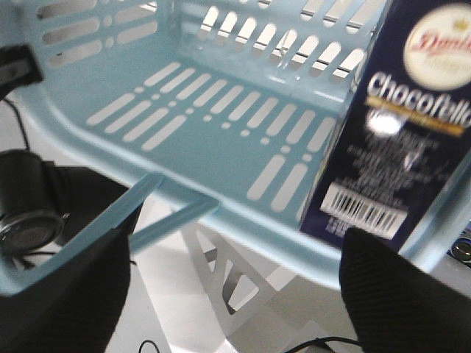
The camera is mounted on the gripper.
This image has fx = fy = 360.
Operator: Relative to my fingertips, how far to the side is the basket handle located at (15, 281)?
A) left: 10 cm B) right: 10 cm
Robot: A) left: 10 cm
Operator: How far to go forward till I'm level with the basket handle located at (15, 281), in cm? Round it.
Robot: 4 cm.
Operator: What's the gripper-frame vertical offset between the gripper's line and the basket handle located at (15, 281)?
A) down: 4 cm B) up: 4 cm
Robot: A) down: 4 cm
